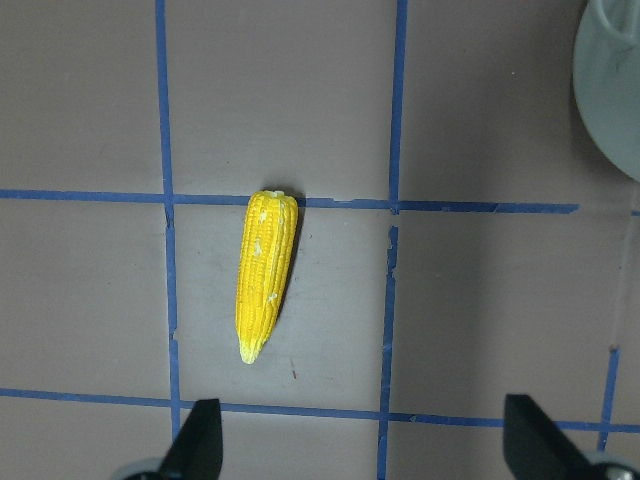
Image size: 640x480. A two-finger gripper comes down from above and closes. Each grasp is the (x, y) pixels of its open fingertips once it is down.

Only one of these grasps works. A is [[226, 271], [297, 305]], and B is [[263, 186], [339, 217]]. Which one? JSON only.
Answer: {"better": "A", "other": "slips"}

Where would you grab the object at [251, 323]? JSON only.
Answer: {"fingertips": [[232, 270], [296, 283]]}

